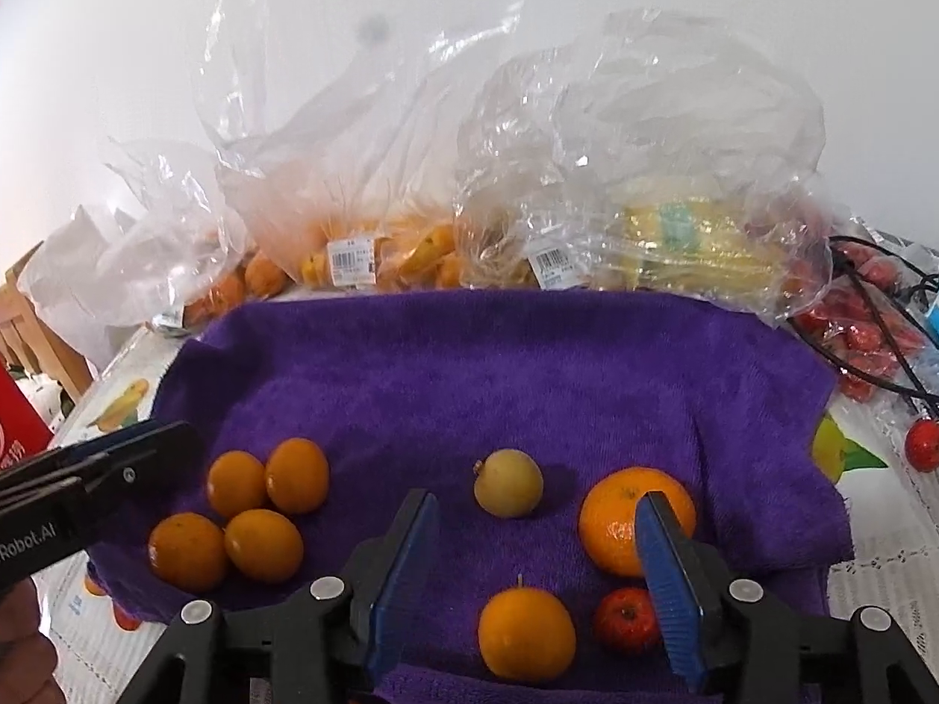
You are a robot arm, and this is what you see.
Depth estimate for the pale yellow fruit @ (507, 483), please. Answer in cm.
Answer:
It's roughly 17.5 centimetres from the lens.
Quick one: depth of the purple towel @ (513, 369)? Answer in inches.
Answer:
10.0 inches from the camera.
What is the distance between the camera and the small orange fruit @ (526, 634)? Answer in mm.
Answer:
Somewhere near 127 millimetres.
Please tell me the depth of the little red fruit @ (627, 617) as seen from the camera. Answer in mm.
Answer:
Its depth is about 134 millimetres.
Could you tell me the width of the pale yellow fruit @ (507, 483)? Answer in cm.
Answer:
It's about 2.8 centimetres across.
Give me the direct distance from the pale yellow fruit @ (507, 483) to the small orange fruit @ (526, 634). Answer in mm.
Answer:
That's roughly 62 millimetres.
